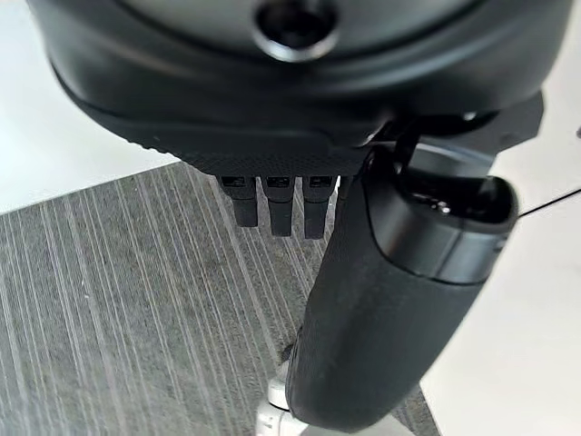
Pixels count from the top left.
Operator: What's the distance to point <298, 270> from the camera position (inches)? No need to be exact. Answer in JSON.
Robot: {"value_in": 22}
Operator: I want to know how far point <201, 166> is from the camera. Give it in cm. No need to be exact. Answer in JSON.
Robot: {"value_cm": 9}
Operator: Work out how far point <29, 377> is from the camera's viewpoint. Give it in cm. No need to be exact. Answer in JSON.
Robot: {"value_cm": 49}
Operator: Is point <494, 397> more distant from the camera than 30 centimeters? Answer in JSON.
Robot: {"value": true}
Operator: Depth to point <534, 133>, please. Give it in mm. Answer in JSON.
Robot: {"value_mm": 58}
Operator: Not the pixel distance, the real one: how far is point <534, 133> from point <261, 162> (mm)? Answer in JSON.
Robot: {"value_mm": 65}
